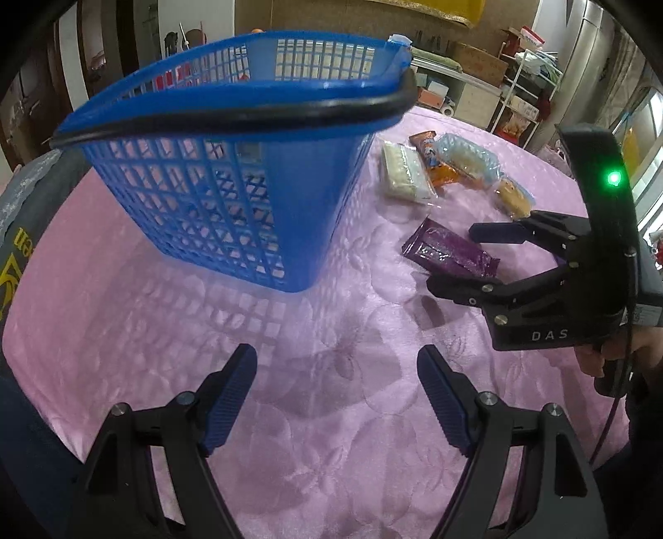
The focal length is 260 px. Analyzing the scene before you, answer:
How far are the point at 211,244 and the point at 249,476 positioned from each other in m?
0.132

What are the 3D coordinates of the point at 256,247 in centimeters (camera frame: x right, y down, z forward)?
(-3.9, -1.5, 12.2)

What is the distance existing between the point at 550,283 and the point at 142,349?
9.87 inches

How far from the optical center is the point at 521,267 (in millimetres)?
201

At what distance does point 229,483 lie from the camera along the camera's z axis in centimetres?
9.7

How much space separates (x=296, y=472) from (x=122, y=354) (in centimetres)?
13.4

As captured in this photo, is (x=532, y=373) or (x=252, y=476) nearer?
(x=252, y=476)

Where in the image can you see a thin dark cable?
(609,418)

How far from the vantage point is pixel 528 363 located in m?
0.151

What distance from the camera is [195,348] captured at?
0.440 feet

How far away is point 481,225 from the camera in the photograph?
0.195 metres

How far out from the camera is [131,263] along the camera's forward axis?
0.155 meters

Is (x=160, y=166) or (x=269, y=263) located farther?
(x=269, y=263)

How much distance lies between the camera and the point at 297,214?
0.091 meters

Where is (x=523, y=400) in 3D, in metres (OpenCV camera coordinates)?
(0.141, 0.093, 0.135)

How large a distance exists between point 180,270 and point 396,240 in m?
0.165

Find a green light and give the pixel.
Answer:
[613, 179]

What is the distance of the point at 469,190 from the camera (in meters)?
0.246

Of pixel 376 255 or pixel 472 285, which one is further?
pixel 376 255
